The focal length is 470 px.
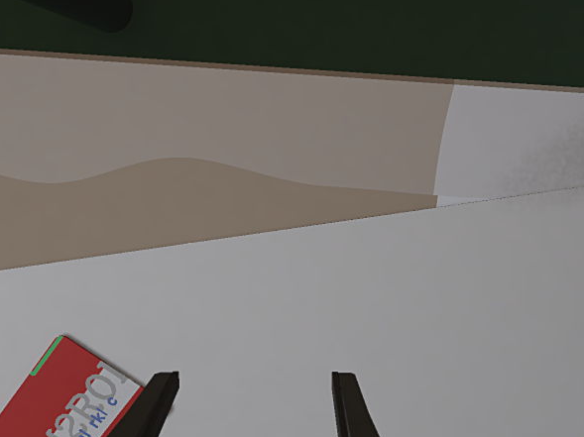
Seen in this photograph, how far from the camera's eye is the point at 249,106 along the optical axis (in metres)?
0.168

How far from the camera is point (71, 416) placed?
7.73 inches

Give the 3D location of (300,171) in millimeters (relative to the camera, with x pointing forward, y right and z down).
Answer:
(173, 3, -17)

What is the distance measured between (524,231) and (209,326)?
0.125 m

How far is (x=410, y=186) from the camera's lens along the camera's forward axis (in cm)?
17.4

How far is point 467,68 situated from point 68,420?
89.8cm

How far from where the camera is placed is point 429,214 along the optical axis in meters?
0.176

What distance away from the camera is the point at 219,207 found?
0.176m

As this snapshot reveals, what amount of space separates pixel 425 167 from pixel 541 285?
2.58 inches

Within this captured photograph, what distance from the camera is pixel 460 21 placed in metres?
0.877

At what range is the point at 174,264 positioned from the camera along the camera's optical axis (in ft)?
0.595

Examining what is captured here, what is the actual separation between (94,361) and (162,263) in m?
0.050

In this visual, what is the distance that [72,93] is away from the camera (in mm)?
167

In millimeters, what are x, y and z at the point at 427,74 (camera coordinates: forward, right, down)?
(900, 260, -275)
